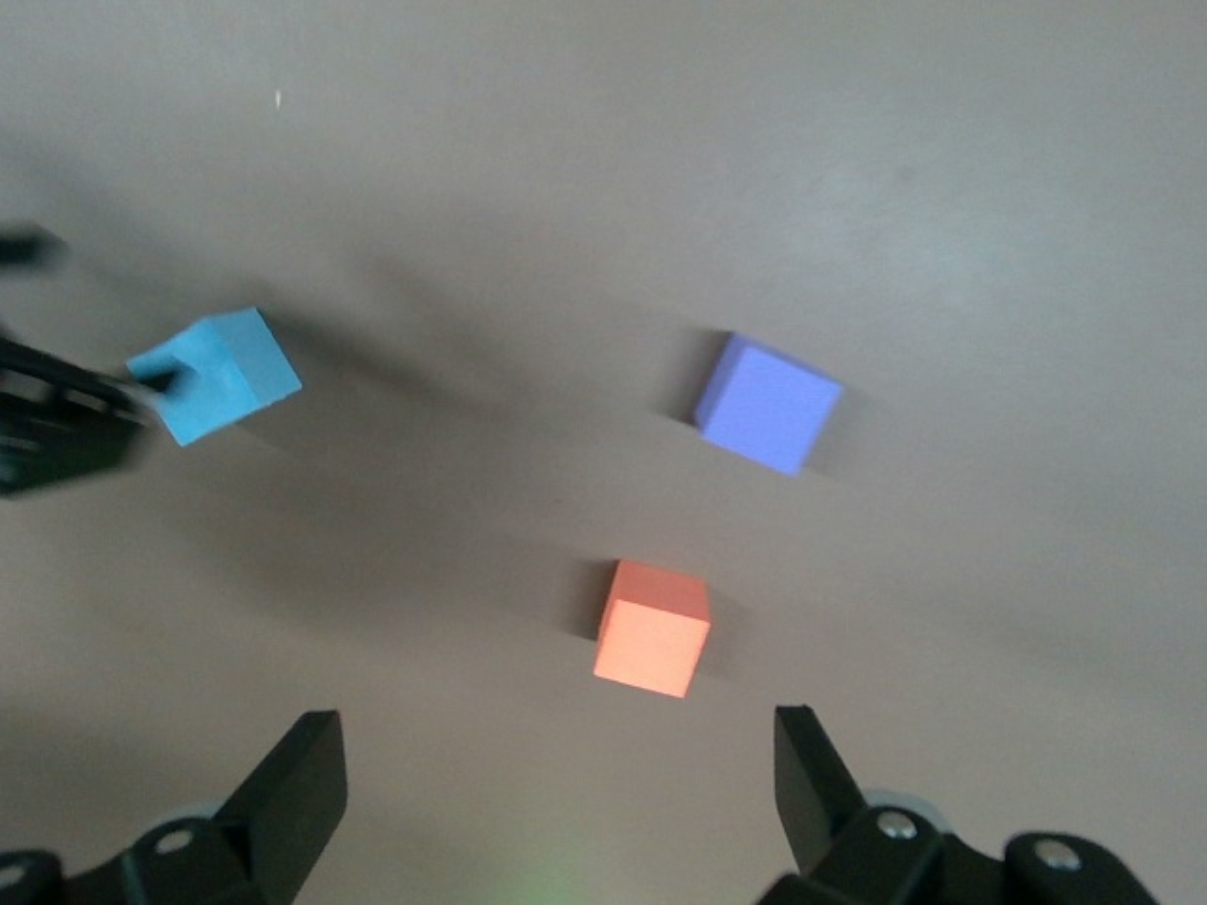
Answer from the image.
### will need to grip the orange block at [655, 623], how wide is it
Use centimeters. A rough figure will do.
7

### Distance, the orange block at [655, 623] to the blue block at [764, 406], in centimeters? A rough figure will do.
16

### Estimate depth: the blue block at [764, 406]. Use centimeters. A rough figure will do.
42

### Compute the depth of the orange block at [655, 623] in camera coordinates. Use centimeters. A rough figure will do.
47

